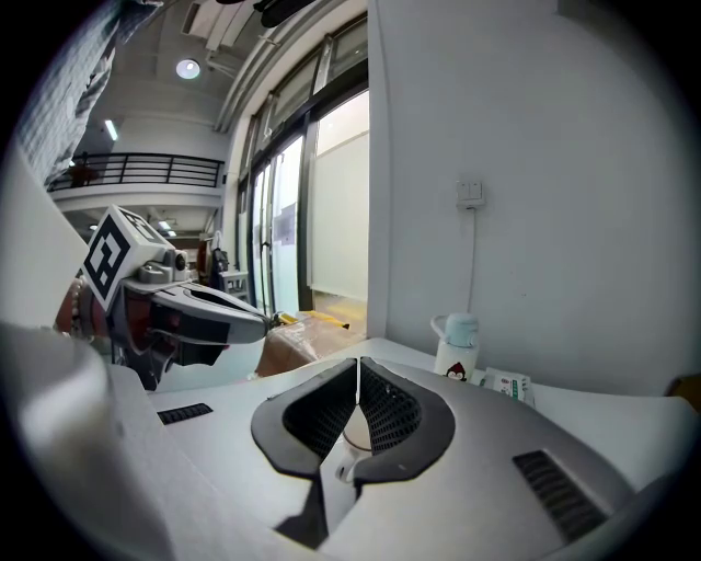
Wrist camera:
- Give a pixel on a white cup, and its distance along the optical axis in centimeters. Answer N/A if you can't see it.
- (354, 426), 23.5 centimeters
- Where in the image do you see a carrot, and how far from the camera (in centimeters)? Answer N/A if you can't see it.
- N/A
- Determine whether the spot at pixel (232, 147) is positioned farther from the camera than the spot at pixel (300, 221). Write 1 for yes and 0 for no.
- 1
